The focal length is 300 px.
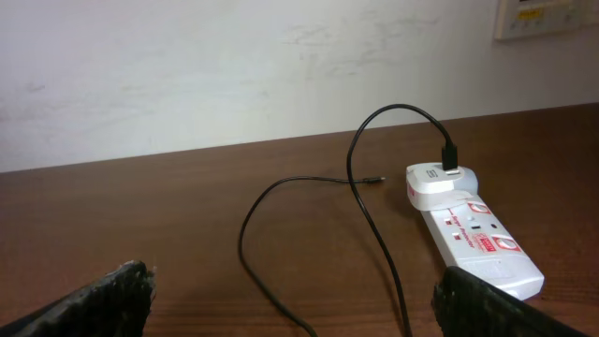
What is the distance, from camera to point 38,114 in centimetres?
63.1

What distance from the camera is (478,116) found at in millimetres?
596

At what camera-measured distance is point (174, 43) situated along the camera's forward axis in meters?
0.555

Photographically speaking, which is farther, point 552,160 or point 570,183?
point 552,160

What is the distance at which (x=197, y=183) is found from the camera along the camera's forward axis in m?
0.521

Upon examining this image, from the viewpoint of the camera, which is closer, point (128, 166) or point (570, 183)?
point (570, 183)

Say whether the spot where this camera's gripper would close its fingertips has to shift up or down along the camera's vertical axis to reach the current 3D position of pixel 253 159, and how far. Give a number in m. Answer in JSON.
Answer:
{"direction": "up", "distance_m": 0.050}

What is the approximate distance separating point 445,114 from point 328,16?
29.6 centimetres

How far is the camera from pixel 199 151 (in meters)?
0.645

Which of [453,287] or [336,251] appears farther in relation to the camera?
[336,251]

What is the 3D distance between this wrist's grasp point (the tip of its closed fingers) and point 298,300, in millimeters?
215

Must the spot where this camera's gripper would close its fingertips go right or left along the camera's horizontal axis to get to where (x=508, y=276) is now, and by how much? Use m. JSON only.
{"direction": "right", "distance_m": 0.177}

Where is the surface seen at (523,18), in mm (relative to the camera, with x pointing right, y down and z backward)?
(381, -251, -506)

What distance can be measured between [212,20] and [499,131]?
1.775ft

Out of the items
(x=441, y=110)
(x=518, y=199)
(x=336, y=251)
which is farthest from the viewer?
(x=441, y=110)

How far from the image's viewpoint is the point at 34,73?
0.591 meters

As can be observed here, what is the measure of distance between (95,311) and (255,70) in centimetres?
54.8

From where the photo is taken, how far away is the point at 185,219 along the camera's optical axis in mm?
434

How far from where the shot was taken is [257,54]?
0.559m

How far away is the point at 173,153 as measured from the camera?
655 mm

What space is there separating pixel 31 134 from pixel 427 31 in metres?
0.832

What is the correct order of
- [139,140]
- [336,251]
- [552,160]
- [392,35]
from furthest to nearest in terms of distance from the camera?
[139,140]
[392,35]
[552,160]
[336,251]

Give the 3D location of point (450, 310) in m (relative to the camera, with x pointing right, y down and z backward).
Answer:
(0.045, 0.042, -0.088)

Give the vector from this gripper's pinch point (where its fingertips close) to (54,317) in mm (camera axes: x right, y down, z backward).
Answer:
(-48, -5, 35)

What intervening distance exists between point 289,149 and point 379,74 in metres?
0.219

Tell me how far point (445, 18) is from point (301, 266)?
48.1cm

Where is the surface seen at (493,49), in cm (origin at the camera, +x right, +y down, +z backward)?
(35.2, -21.2, -53.8)
